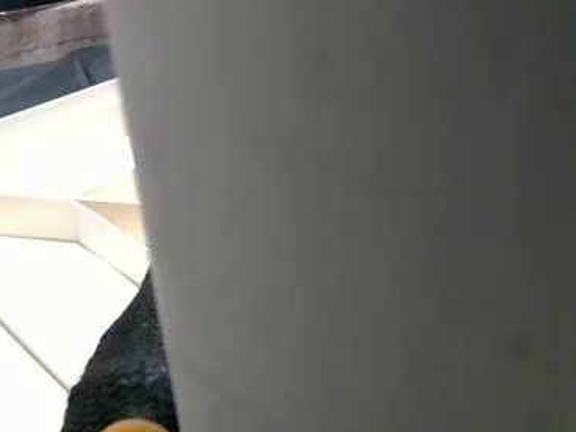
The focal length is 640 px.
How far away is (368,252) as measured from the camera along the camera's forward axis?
0.174ft

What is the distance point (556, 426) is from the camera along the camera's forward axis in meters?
0.059

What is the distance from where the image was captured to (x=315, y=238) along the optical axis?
53mm

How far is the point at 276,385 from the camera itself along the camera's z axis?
6.2cm

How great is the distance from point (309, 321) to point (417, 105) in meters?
0.022

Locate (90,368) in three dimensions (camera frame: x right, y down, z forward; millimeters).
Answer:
(-23, 18, 75)

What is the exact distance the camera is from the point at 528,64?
0.148 feet

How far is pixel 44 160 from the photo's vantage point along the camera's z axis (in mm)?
431

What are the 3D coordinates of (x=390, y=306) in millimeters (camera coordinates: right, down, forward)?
(9, 8, 55)

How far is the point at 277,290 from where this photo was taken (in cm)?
5.7

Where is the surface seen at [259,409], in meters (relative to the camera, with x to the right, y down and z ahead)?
(-0.003, 0.019, 0.064)

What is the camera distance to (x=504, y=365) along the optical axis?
2.22 inches

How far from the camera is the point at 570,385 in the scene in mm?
57

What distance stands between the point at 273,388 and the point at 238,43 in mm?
33

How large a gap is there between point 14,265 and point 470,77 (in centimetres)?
33.2

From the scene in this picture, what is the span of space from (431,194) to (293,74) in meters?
0.014

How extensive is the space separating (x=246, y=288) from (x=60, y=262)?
0.303 m
